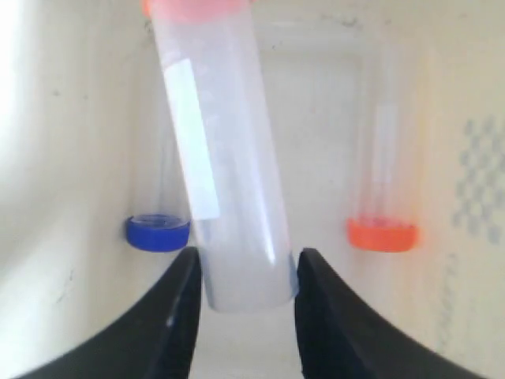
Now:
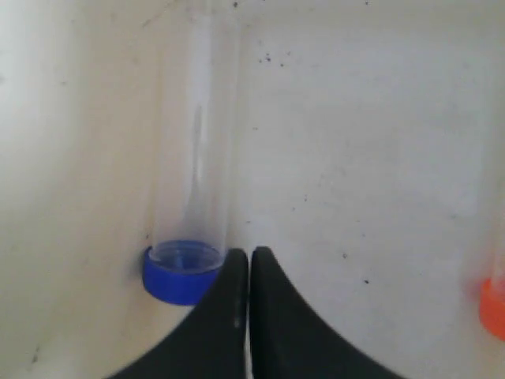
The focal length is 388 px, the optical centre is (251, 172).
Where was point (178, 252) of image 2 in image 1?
[151, 218]
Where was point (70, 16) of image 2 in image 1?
[89, 57]
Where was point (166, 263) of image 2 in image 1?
[145, 223]
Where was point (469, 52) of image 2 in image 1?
[330, 78]
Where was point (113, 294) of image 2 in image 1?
[107, 247]
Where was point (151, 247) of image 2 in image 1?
[132, 216]
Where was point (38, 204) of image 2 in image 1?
[71, 174]
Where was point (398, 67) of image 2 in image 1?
[291, 87]
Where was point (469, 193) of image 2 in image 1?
[337, 163]
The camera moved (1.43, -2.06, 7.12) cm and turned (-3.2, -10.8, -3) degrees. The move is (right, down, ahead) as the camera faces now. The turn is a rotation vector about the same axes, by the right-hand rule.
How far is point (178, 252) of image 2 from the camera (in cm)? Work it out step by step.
Same point in image 1: (151, 218)
Lens distortion: small
Without the rotation = (151, 218) rotated by (3.2, 10.8, 3) degrees = (225, 192)
Parallax in y = 192 − 252 = -60 px
Pixels from centre = 192 − 172 = 20 px
Depth = (focal length × move down − pixels from centre × move ahead) / parallax = (388 × (-2.06) − 20 × 7.12) / (-60) = (-799.28 − 142.4) / (-60) = -941.68 / (-60) = 15.7 cm
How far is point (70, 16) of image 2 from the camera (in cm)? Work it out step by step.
Same point in image 1: (89, 57)
Lens distortion: small
Without the rotation = (89, 57) rotated by (3.2, 10.8, 3) degrees = (174, 34)
Parallax in x = 174 − 70 = 104 px
Pixels from centre = 174 − 251 = -77 px
Depth = (focal length × move right − pixels from centre × move ahead) / parallax = (388 × 1.43 − (-77) × 7.12) / 104 = (554.84 − (-548.24)) / 104 = 1103.08 / 104 = 10.6 cm
